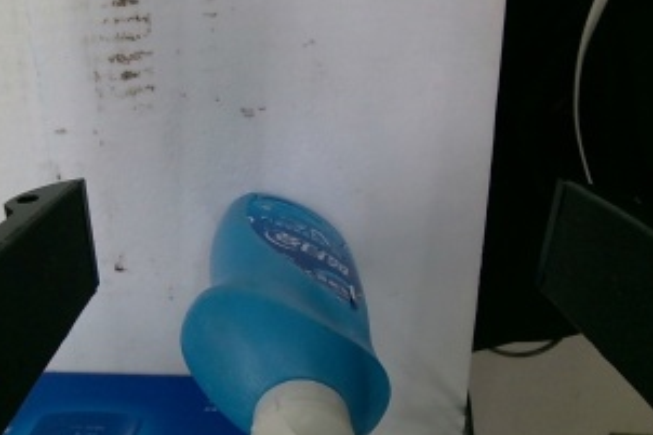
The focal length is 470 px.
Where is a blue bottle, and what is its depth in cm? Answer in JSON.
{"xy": [282, 362], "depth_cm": 15.8}
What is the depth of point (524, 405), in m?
1.19
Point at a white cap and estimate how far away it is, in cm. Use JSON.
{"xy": [301, 418], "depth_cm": 14.0}
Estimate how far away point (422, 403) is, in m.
0.36
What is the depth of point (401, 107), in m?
0.30
